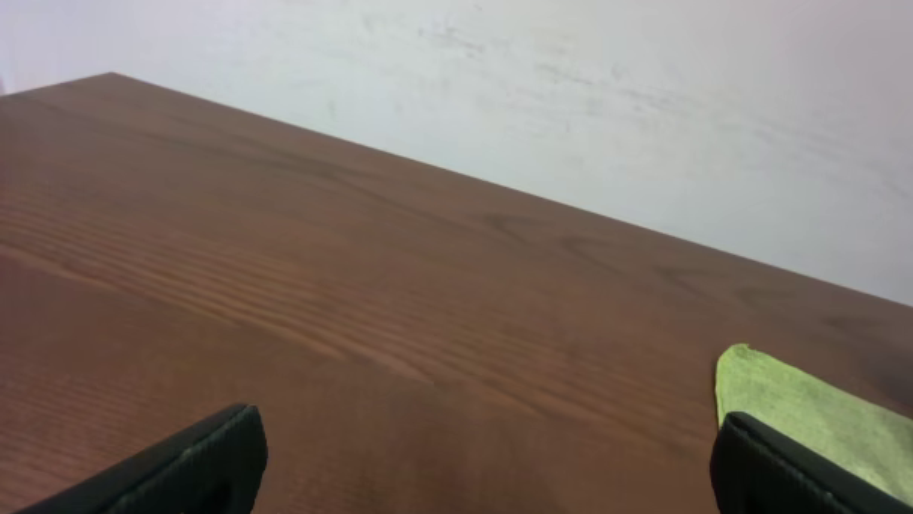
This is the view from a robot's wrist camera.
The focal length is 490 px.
Am I, at my fingertips, closer than 980 millimetres to the green cloth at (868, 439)? Yes
